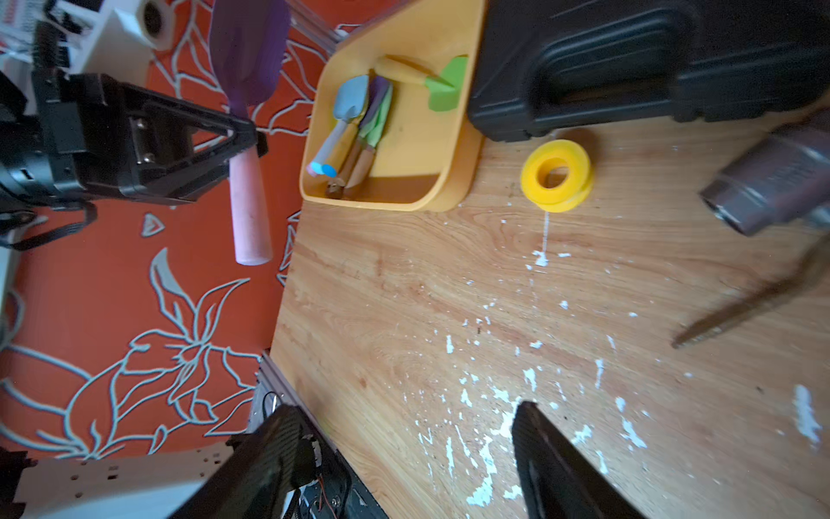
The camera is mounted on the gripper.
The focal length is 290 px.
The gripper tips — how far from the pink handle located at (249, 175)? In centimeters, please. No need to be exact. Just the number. 22
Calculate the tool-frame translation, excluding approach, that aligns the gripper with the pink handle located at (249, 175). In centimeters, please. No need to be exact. left 13; up 3
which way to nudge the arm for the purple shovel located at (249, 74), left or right left
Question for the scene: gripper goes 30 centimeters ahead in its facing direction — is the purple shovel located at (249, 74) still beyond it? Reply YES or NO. NO
